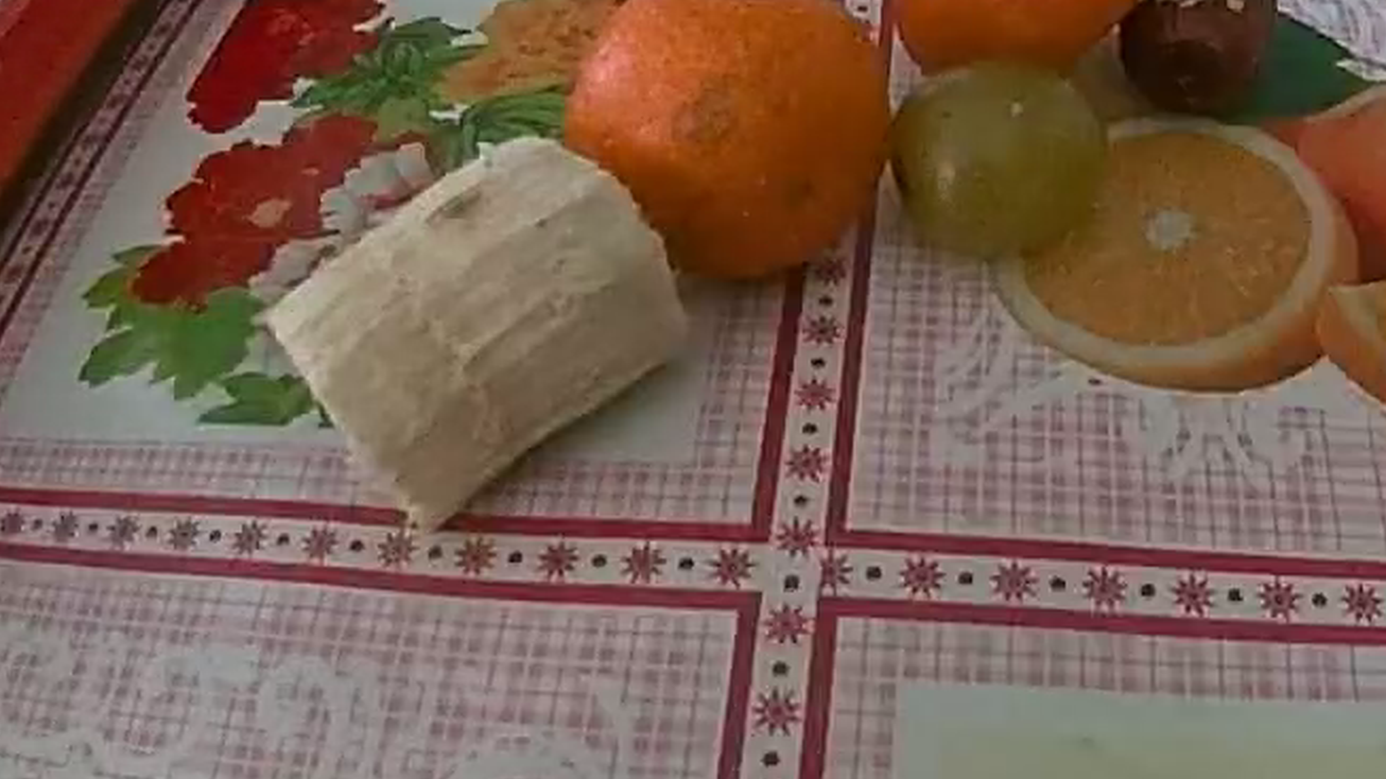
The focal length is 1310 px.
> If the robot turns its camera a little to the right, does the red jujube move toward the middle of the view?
yes
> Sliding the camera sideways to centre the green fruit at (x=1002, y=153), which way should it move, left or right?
right
